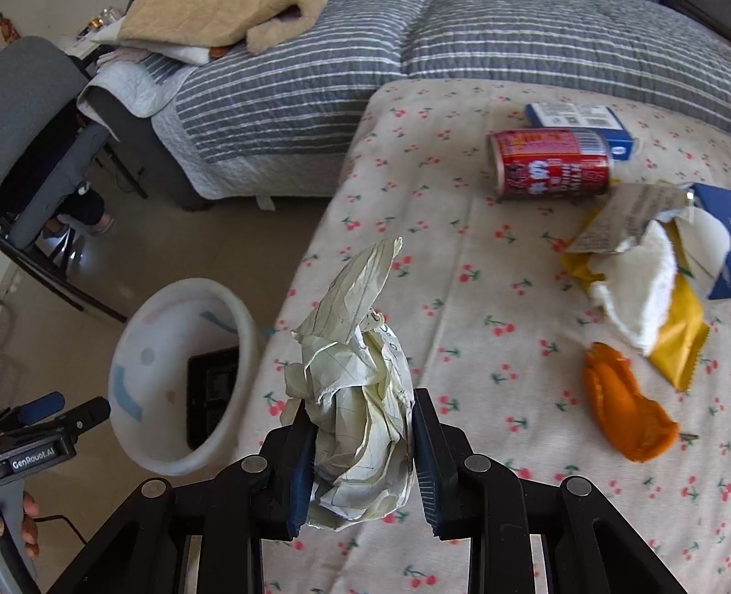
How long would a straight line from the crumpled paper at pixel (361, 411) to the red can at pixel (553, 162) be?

Approximately 19.5 centimeters.

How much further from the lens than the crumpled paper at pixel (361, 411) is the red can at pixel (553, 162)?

Approximately 8.5 centimeters.

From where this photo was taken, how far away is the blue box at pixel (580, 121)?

Approximately 21.3 centimeters.

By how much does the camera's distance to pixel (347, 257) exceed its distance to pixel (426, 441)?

Approximately 16.0 centimeters.

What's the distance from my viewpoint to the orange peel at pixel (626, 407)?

Approximately 13.1 centimeters.

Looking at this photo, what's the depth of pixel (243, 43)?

Approximately 45.9 centimeters.

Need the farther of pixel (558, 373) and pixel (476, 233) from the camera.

Pixel (476, 233).

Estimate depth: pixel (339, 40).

Approximately 36.0 centimeters.

